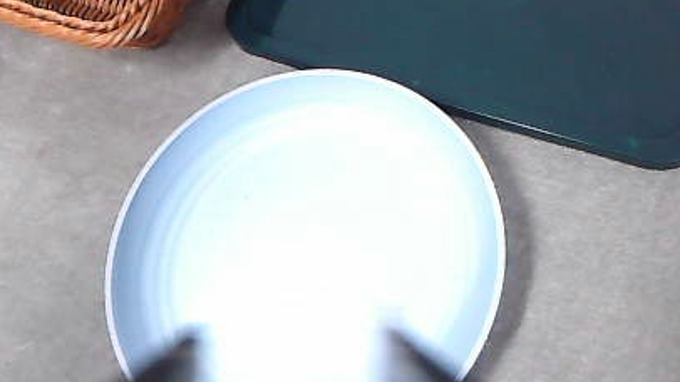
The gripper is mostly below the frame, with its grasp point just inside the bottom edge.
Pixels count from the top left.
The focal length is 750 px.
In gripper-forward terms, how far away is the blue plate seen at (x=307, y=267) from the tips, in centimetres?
24 cm

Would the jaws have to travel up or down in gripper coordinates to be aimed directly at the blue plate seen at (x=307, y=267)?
down

